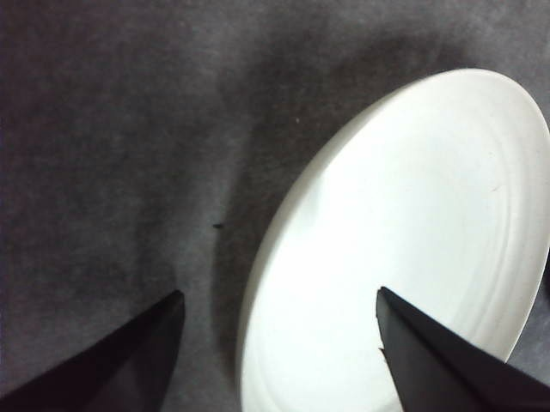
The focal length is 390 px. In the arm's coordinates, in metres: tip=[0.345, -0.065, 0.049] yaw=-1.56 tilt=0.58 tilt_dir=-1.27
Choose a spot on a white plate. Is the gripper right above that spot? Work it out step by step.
White plate: at (423, 202)
Spot straight below the gripper: (241, 270)
Error right in the picture ≈ 0.101 m
Error up in the picture ≈ 0.016 m
Picture right, in the arm's axes = (cos(yaw), sin(yaw)) = (cos(-1.56), sin(-1.56)) = (0.011, -1.000)
Picture up, in the arm's axes = (-sin(yaw), cos(yaw)) = (1.000, 0.011)
Move = error right × picture right + error up × picture up = 0.101 × (0.011, -1.000) + 0.016 × (1.000, 0.011) = (0.017, -0.101) m
Goal = tip + move = (0.345, -0.065) + (0.017, -0.101) = (0.362, -0.166) m
Length of the move = √(0.017² + (-0.101)²) = 0.102 m
Lined up (within 0.02 m)? 0.102 ≥ 0.02, so no
